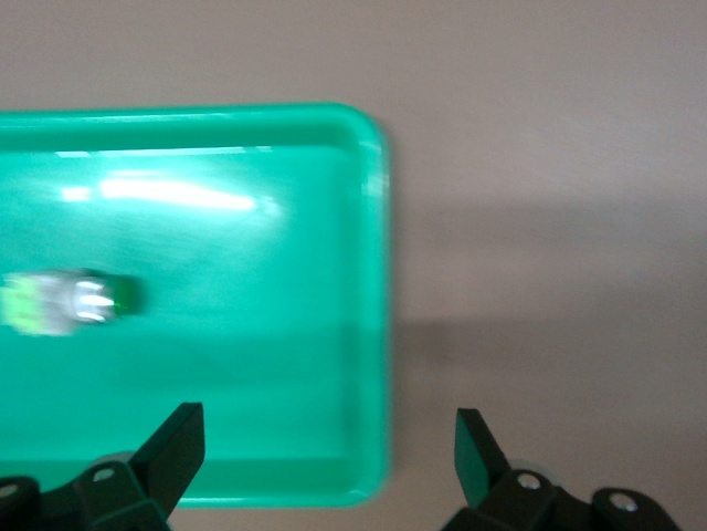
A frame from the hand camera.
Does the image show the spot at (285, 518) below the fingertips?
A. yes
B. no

A

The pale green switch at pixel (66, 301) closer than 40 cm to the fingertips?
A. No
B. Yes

B

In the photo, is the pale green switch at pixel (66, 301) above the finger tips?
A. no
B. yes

B

